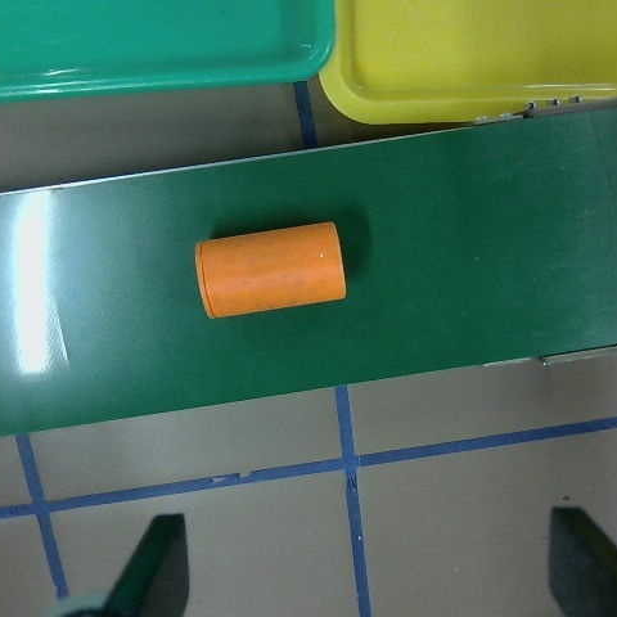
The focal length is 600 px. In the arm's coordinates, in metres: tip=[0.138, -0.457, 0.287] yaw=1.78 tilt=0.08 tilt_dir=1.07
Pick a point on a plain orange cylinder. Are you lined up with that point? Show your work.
Plain orange cylinder: pixel (282, 269)
Going straight down, the gripper lands at: (319, 344)
Gap right in the picture ~ -0.021 m
Gap up in the picture ~ 0.052 m
Picture right, in the arm's axes = (cos(yaw), sin(yaw)) = (cos(1.78), sin(1.78)) = (-0.208, 0.978)
Picture up, in the arm's axes = (-sin(yaw), cos(yaw)) = (-0.978, -0.208)
Move = gap right * picture right + gap up * picture up = -0.021 * (-0.208, 0.978) + 0.052 * (-0.978, -0.208) = (-0.046, -0.031) m
New position = tip + move = (0.138, -0.457) + (-0.046, -0.031) = (0.092, -0.488) m
Length of the move = sqrt((-0.046)**2 + (-0.031)**2) = 0.055 m
Lined up (within 0.02 m)? 0.055 >= 0.02, so no
